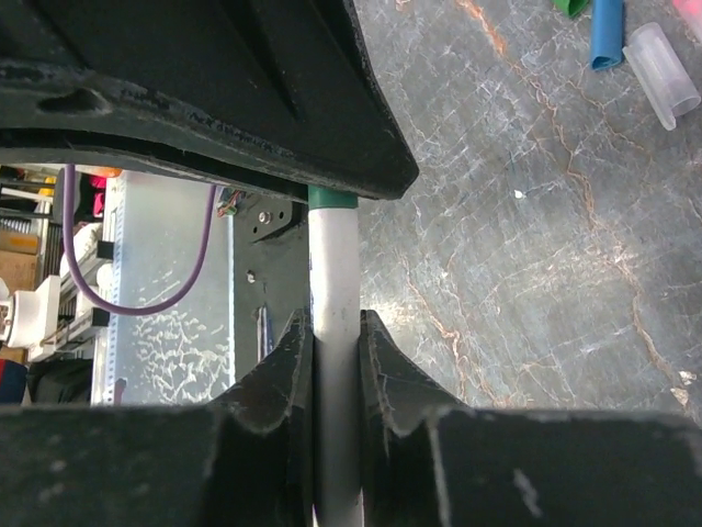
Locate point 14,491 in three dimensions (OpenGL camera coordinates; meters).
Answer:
(-0.022, -0.015, -0.031)

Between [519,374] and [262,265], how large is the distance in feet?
0.80

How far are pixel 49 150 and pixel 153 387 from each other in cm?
52.9

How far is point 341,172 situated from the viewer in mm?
107

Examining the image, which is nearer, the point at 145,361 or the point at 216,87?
the point at 216,87

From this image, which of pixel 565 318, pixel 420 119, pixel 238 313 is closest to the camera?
pixel 565 318

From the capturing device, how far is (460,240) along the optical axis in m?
0.26

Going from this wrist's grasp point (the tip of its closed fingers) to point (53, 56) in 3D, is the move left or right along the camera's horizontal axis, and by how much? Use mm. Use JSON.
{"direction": "left", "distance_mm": 35}

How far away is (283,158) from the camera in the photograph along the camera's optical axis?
0.315 ft

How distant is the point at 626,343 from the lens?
0.19 metres

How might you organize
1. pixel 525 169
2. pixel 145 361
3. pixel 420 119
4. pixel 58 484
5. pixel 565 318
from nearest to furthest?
1. pixel 58 484
2. pixel 565 318
3. pixel 525 169
4. pixel 420 119
5. pixel 145 361

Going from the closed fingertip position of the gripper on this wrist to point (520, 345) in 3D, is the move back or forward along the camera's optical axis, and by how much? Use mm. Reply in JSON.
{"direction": "forward", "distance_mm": 77}

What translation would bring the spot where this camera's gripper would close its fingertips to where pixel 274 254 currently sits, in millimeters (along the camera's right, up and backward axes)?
(-60, 25, -243)

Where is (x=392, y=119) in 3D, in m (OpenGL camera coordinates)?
(0.010, 0.036, -0.118)

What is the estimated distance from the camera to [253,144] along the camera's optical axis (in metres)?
0.09

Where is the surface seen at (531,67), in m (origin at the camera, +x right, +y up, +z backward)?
(0.092, 0.100, -0.242)

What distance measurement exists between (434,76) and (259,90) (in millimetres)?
224

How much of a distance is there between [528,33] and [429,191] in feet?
0.32

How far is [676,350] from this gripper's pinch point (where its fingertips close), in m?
0.13

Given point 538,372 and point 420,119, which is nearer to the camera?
point 538,372

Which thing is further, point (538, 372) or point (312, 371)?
point (538, 372)

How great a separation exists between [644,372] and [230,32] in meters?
0.19

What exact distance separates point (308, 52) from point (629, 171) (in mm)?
161

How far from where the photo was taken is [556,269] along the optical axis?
0.716 ft

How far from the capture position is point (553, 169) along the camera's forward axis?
0.23 metres

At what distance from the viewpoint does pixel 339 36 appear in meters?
0.11

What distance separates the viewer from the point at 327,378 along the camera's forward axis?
0.367 ft
